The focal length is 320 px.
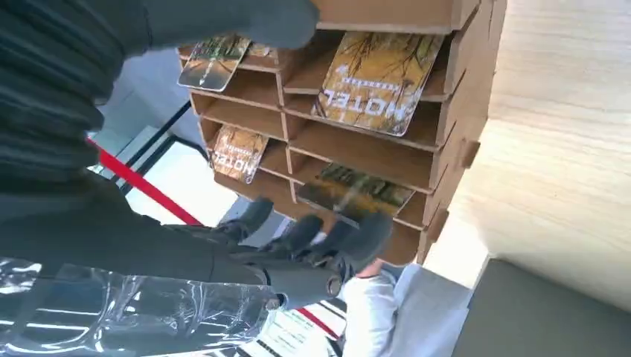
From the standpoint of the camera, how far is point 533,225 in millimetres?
301

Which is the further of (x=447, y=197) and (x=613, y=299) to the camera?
(x=613, y=299)

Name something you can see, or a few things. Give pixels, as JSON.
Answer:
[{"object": "card", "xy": [356, 190]}]

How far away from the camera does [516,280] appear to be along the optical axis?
362 millimetres

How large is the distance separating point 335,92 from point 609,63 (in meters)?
0.145

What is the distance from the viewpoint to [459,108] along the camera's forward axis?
0.155 m

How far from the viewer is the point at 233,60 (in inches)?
7.91

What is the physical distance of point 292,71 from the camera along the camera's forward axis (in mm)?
192

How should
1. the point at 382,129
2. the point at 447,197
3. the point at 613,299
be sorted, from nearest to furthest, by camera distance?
the point at 382,129, the point at 447,197, the point at 613,299

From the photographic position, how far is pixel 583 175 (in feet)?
0.746

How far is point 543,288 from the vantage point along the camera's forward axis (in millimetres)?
353

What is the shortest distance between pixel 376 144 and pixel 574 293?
0.322 m

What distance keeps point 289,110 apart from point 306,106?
0.035 feet

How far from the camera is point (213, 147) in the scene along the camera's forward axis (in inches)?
10.40

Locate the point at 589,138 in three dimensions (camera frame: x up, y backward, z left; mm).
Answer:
(27, -204, -175)

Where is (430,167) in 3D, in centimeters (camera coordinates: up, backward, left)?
(0.7, -17.3, -6.2)

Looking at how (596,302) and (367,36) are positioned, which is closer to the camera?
(367,36)

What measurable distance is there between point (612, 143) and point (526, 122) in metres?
0.048
